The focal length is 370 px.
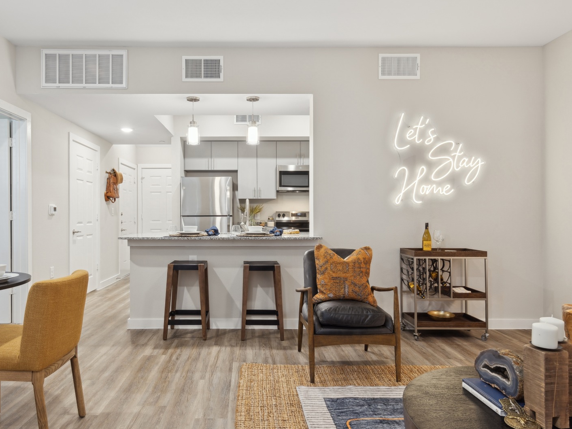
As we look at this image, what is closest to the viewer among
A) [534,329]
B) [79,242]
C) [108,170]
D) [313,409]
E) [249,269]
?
[534,329]

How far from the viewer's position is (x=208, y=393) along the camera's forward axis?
234 centimetres

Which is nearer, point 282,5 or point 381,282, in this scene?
point 282,5

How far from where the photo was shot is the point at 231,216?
5763 mm

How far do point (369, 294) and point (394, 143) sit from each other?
1729mm

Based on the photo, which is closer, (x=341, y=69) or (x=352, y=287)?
(x=352, y=287)

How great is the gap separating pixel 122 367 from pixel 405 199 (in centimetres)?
300

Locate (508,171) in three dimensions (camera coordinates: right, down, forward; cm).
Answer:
(224, -43, 395)

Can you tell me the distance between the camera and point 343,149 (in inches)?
150

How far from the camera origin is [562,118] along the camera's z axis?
375cm

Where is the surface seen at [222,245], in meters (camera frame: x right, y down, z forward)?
(-0.65, 0.31, 3.71)

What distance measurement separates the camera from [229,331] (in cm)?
363

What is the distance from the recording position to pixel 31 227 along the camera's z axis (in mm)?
3673

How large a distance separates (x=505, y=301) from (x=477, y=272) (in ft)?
1.30

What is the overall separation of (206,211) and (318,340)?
353cm

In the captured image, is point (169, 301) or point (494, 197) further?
point (494, 197)

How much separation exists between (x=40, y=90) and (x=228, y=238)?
2405mm

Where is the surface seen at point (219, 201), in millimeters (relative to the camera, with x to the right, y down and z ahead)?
(-1041, -205, 5674)

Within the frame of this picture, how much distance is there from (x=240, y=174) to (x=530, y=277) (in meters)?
4.00

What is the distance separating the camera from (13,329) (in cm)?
187

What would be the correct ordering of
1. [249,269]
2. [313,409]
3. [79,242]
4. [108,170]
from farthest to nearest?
[108,170]
[79,242]
[249,269]
[313,409]

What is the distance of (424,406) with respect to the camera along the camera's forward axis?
1.43m

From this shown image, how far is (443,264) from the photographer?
12.8ft
